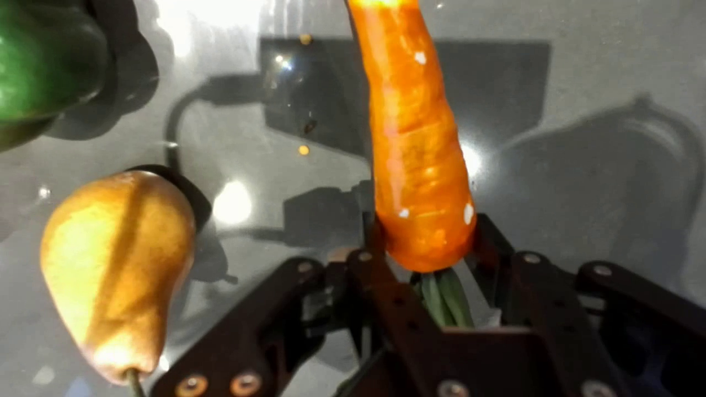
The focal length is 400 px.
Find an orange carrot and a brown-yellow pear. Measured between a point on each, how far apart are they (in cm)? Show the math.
Orange carrot: at (411, 127), depth ≈ 14.1 cm
Brown-yellow pear: at (118, 270), depth ≈ 16.1 cm
Offset in the image plane ≈ 12.5 cm
Depth offset = 16.1 − 14.1 = 2.0 cm
Distance = √(offset in the image plane² + depth offset²) = √(12.5² + 2.0²) = 12.7 cm
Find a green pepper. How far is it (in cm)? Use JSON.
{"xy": [47, 66], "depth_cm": 13.0}
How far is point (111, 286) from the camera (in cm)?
15.7
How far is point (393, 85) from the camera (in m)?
0.139
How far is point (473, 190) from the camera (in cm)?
25.1
